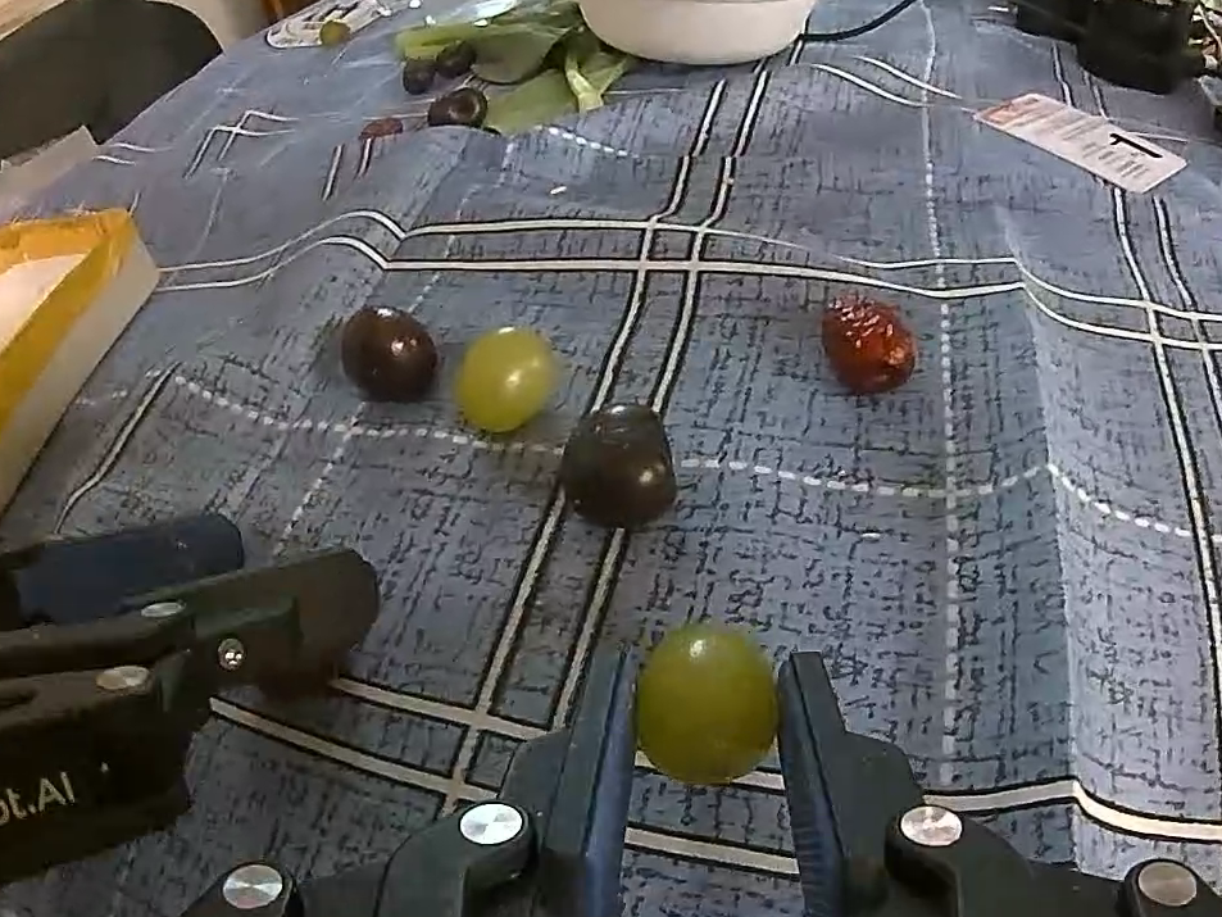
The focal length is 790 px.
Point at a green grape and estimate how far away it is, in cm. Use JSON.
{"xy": [705, 686], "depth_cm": 10.8}
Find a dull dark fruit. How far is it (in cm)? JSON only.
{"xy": [619, 461], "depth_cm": 16.0}
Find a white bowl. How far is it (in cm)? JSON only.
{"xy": [669, 21], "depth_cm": 30.6}
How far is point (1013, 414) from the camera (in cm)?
17.1
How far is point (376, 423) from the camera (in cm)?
19.9
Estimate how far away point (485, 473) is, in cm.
18.4
